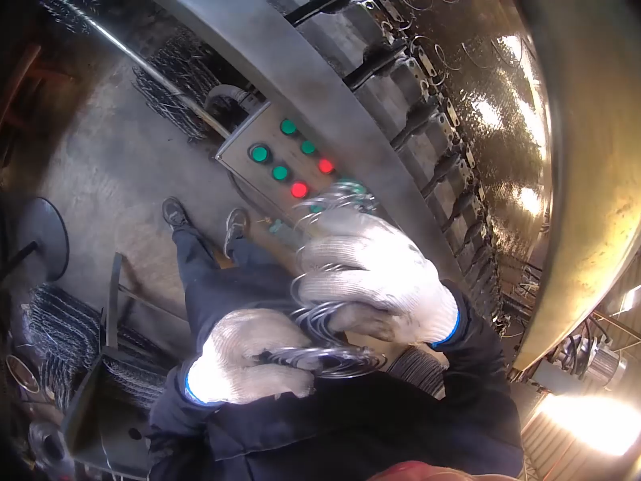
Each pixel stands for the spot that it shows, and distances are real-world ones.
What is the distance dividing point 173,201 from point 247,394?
1.030 metres

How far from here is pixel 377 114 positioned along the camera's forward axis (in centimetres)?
21.5

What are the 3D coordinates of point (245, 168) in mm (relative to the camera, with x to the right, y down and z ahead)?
(-118, -112, 361)

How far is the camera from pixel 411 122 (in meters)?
0.238

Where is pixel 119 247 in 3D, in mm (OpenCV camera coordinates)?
(-949, 30, 872)

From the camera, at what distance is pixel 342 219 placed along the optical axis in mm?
207

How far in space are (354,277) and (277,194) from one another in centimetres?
25.5

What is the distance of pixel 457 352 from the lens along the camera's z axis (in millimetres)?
276

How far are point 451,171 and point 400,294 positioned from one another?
0.715 feet

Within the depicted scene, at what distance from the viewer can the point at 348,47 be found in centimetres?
17.3

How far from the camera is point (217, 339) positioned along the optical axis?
0.172m

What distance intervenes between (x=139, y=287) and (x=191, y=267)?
62.1cm

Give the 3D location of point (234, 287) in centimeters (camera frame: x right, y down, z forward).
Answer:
(-23.0, 12.4, 61.8)

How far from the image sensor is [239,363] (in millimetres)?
174

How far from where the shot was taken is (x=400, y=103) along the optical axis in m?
0.222

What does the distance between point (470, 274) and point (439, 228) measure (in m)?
0.200

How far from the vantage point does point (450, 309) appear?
211 mm
